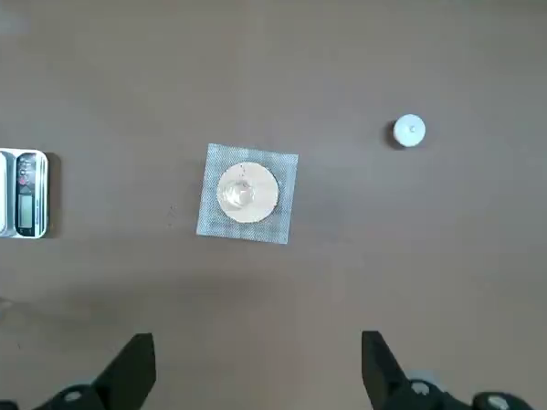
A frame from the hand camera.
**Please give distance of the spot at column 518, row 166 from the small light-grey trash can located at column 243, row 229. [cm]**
not in the image

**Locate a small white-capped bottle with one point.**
column 408, row 131

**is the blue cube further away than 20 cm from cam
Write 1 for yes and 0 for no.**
not in the image

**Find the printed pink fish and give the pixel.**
not found

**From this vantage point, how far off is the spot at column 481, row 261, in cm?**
60.7

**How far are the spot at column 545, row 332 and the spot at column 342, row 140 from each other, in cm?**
49.6

